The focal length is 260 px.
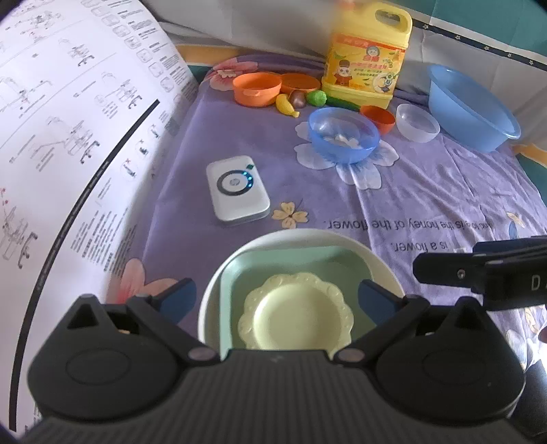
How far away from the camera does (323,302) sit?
8.52 inches

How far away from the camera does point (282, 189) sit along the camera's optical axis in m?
0.31

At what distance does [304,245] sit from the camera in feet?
0.81

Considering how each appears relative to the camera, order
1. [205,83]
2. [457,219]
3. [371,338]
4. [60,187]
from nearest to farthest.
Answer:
1. [371,338]
2. [60,187]
3. [457,219]
4. [205,83]

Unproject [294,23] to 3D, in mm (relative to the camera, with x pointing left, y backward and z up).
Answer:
(-39, -423, 417)

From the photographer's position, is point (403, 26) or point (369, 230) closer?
point (369, 230)

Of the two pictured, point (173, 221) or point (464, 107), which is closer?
point (173, 221)

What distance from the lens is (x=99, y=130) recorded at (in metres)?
0.28

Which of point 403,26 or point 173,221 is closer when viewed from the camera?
point 173,221

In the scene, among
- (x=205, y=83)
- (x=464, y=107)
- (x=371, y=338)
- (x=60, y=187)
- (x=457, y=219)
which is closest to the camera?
(x=371, y=338)

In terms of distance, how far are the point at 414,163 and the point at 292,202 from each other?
227 mm

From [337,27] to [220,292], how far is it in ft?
1.46

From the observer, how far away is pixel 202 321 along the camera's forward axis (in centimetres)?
19.7

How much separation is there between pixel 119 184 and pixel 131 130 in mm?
96

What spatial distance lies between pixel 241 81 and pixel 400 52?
12.30 inches

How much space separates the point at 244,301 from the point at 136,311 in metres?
0.15

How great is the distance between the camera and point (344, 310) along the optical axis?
0.692ft

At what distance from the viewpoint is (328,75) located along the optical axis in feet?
1.38

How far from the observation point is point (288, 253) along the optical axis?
245 mm

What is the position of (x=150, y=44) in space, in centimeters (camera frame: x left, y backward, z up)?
(26.6, -39.6, 37.2)

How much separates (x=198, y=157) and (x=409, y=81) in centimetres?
52.6

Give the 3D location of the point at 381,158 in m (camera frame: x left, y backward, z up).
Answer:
(-0.164, -0.363, 0.094)

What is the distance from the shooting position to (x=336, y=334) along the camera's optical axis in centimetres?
19.8
